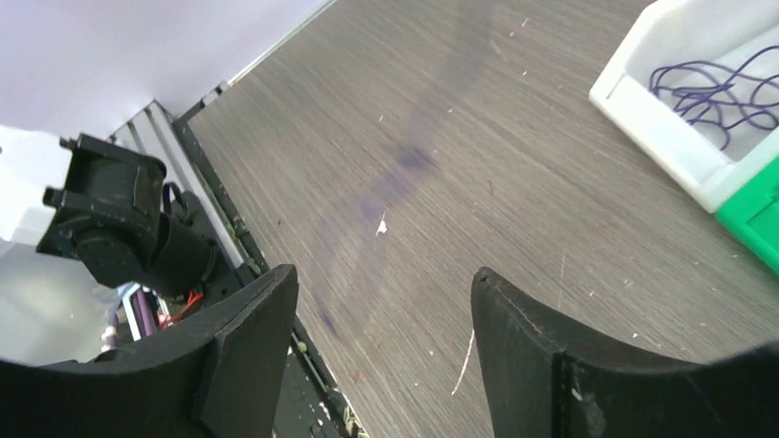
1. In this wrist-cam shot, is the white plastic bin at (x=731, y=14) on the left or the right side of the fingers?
right
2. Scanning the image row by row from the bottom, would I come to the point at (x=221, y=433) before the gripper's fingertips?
yes
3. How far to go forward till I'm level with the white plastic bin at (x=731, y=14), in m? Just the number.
0.22
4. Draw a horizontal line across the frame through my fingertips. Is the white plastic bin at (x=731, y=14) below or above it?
above
